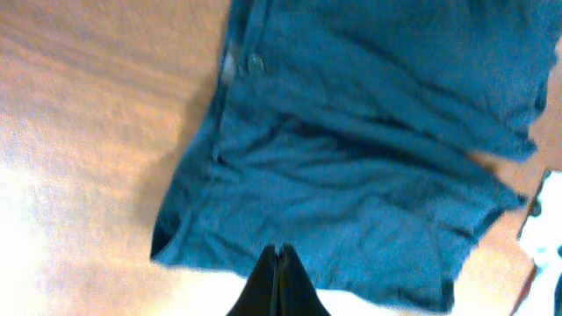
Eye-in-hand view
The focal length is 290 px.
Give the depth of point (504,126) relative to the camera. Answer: Around 41.4 centimeters
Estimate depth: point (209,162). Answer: Around 28.1 centimeters
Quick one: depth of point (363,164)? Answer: Around 33.3 centimeters
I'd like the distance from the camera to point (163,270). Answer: Around 30.8 centimeters
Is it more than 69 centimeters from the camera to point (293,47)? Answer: No
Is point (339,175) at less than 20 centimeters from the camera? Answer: No
